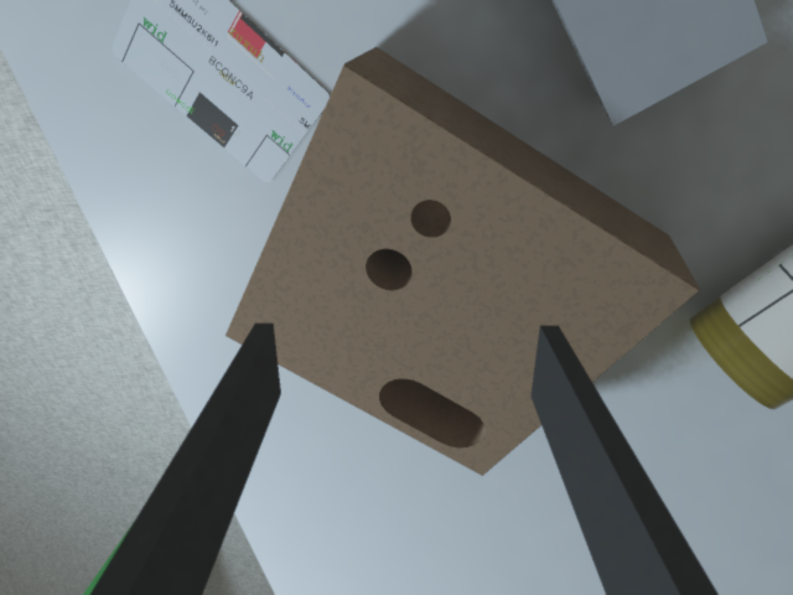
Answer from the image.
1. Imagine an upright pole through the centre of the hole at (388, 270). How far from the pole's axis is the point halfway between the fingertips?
3 cm
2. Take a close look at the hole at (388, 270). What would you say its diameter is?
2 cm
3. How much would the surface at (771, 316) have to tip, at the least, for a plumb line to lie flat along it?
35°
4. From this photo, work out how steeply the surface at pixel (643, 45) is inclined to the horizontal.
0°
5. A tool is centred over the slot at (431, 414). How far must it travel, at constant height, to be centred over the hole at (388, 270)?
8 cm
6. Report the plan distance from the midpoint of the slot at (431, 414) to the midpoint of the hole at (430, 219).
10 cm
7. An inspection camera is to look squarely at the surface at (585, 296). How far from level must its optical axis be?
90°
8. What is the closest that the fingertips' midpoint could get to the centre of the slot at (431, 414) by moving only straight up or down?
9 cm
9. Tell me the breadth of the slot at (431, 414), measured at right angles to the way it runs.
3 cm
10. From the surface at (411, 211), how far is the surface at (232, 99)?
10 cm
